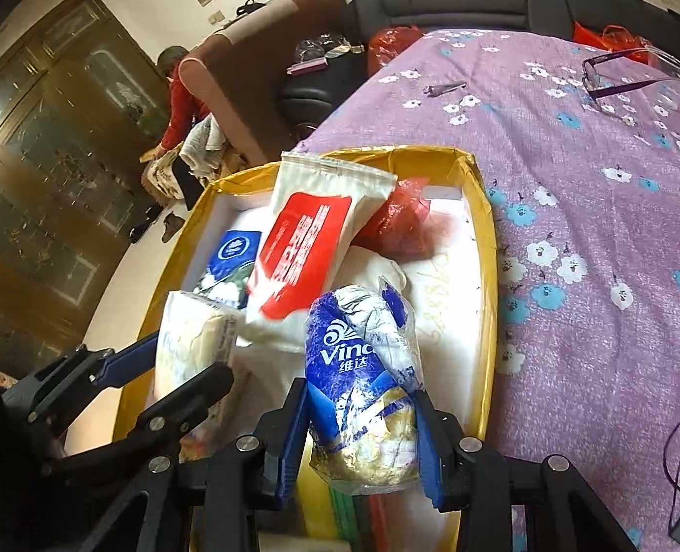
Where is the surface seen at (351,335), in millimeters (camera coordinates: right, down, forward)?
(5, 23, 116)

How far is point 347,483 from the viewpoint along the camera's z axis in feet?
0.28

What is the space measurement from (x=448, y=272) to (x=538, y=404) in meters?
0.10

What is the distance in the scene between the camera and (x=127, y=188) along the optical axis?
2288mm

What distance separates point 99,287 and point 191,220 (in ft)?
9.38

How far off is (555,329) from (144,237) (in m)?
2.79

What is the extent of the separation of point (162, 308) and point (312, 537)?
0.20 metres

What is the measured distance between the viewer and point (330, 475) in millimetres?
90

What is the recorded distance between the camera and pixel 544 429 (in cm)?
11.3

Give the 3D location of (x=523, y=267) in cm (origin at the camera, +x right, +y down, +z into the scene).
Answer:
(11.2, -0.8, 16.1)

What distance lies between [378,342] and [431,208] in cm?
12.9

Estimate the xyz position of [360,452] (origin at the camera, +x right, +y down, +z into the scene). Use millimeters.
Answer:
(6, 57, 86)

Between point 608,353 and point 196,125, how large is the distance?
1538 mm

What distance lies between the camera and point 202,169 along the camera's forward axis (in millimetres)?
1306

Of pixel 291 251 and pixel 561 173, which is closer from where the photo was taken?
pixel 291 251

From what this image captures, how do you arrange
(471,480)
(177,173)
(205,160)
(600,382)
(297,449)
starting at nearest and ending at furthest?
(471,480) → (297,449) → (600,382) → (205,160) → (177,173)

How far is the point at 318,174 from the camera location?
0.578 ft

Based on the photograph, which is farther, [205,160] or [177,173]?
[177,173]

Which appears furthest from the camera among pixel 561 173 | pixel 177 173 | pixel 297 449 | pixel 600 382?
pixel 177 173

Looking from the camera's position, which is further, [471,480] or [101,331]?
[101,331]

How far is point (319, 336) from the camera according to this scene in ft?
0.39

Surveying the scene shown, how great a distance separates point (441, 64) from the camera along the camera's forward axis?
330 millimetres

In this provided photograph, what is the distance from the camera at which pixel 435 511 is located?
4.39 inches
